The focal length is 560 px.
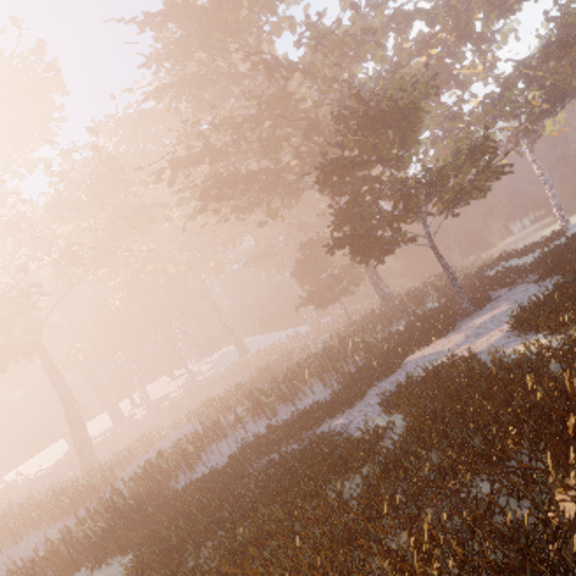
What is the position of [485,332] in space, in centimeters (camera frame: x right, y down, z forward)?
(558, 122, 1556)

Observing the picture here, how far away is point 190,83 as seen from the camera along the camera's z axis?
3782 centimetres

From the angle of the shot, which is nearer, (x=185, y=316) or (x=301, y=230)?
(x=301, y=230)

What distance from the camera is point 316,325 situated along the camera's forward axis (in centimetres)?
6006

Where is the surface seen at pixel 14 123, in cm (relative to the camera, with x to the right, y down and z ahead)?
(-2264, -1384, 4755)

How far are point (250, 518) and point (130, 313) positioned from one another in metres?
66.7

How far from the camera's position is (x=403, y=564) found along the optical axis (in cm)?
565

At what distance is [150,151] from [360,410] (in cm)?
5085

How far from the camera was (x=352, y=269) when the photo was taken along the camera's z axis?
4345cm

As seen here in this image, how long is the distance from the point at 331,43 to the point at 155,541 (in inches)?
957

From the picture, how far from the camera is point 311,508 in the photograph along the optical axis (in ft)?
30.4

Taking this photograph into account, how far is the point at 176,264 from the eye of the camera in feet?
198

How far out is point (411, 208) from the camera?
18.7 metres

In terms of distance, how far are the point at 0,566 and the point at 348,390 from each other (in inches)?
790

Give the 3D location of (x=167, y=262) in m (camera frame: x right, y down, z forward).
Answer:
(-12.39, -2.83, 59.45)

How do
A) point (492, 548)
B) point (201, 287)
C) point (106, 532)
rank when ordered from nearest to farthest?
point (492, 548)
point (106, 532)
point (201, 287)

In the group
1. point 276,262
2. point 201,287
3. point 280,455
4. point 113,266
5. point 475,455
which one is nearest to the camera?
point 475,455

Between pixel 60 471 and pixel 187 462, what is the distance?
1538 inches

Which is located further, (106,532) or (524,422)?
(106,532)

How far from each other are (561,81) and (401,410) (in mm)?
30479

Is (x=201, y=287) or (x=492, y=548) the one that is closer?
(x=492, y=548)

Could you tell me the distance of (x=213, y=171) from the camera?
119 feet

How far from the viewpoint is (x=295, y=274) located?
142 feet
